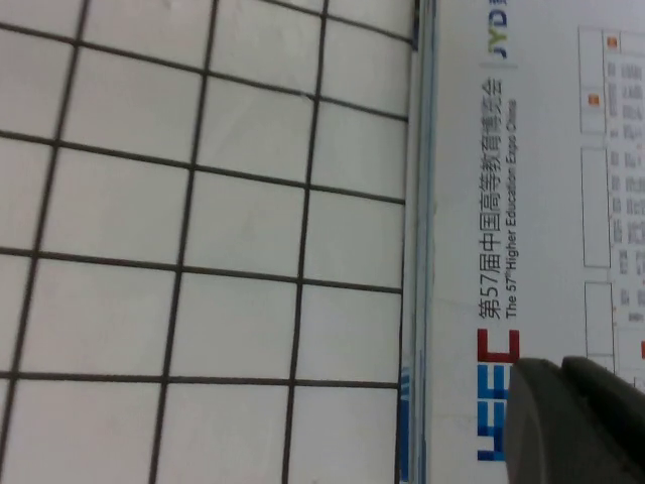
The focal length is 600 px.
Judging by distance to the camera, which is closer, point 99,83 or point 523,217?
point 99,83

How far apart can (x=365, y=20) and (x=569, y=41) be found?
0.129 meters

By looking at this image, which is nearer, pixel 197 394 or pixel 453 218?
pixel 197 394

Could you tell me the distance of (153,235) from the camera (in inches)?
9.19

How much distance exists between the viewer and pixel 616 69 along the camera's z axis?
35.4 cm

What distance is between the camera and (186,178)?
243mm

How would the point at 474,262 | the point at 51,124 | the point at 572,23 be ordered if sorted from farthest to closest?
the point at 572,23 > the point at 474,262 > the point at 51,124

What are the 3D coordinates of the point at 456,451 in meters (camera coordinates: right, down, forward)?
(0.058, 0.091, 0.266)

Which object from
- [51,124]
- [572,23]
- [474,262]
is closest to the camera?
[51,124]

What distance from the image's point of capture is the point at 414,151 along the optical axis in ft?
0.947

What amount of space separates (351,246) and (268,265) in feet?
0.129

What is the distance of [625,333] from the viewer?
0.317m

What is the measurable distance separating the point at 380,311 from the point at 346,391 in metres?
0.038

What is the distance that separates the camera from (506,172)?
30.7 cm

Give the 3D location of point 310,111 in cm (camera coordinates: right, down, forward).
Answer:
(-0.6, -6.0, 27.1)

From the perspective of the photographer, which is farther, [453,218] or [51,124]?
[453,218]

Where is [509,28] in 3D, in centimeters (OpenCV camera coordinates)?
(10.0, -11.6, 32.8)

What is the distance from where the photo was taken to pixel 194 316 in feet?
0.767

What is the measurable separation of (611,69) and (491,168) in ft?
0.377

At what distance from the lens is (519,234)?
11.92 inches

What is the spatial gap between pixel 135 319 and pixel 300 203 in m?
0.083

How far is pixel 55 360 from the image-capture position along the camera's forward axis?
21.5 centimetres

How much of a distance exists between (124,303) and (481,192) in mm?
175
